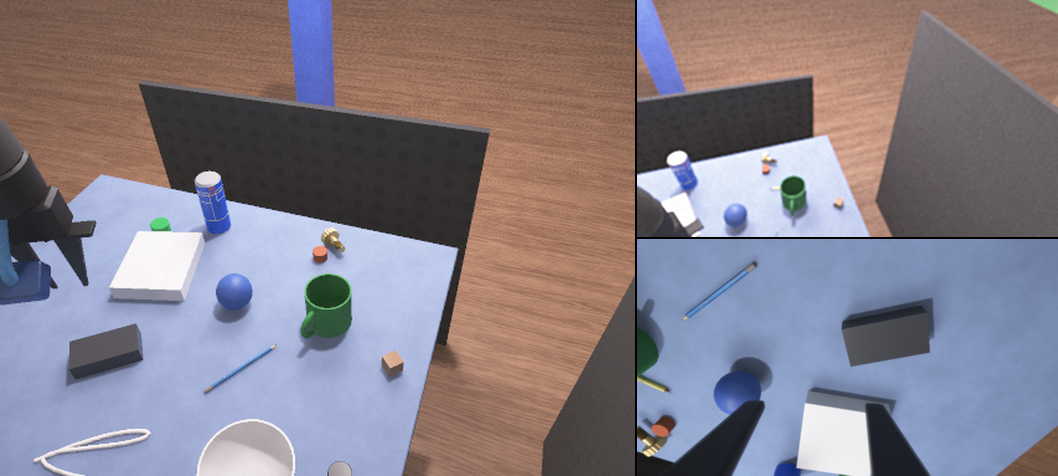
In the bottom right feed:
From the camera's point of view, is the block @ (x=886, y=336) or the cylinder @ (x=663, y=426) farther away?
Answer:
The cylinder
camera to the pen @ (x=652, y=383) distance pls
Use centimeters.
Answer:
40.6cm
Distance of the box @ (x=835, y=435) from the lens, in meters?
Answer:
0.417m
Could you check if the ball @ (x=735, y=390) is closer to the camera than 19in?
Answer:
Yes
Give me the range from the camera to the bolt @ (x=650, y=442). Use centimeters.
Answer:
44.6cm
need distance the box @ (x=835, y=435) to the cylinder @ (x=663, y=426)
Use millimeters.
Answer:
303mm
